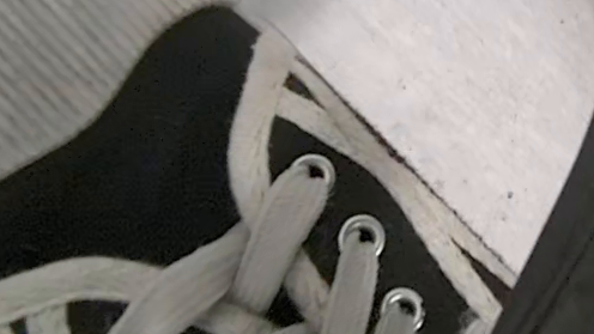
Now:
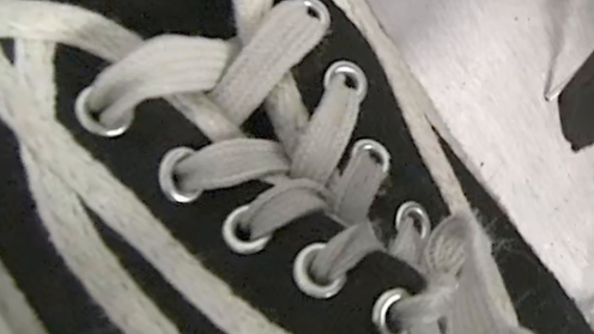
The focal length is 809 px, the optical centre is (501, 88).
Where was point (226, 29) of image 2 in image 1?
[230, 218]
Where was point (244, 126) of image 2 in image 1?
[269, 315]
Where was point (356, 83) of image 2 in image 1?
[372, 234]
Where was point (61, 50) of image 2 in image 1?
[72, 309]
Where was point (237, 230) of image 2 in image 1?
out of view
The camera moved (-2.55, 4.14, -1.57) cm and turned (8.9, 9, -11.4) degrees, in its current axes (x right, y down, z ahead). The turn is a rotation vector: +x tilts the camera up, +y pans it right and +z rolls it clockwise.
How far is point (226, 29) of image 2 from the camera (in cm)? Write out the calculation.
Match in image 1: (230, 218)
Lens distortion: small, but non-square pixels can throw off triangulation
Estimated depth: about 15.3 cm
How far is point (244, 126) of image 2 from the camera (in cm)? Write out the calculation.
Match in image 1: (269, 315)
Lens distortion: small, but non-square pixels can throw off triangulation
Estimated depth: about 14.7 cm
